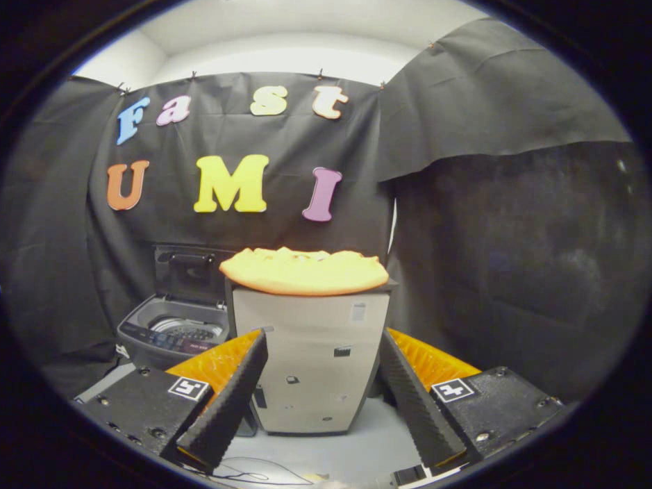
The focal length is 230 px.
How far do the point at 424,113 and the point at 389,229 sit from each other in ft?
2.135

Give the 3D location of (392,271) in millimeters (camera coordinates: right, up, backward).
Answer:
(334, -152, -1100)

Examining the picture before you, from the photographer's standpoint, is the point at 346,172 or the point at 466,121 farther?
the point at 346,172

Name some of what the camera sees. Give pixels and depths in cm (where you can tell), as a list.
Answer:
- small grey top-loading washing machine (173, 333)
- pale grey cabinet (309, 361): 52.8 cm
- thin cable (253, 472)
- pale floor (364, 444)

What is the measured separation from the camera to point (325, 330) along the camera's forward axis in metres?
0.504

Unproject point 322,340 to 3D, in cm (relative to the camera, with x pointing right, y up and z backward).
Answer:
(-0.9, -26.7, -51.1)

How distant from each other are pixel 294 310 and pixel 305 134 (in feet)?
3.097

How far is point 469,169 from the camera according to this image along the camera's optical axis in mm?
572

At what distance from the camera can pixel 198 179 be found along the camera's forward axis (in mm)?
919

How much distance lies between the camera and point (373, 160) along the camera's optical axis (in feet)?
3.496

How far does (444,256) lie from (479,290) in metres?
0.205

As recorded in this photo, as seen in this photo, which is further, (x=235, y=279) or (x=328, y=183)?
(x=328, y=183)

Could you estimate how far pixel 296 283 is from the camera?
1.532 feet

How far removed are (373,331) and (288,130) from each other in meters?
1.049

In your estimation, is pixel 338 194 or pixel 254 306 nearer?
pixel 254 306

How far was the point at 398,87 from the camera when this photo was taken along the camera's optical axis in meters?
0.788

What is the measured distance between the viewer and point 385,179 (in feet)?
3.201

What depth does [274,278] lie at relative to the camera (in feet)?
1.518
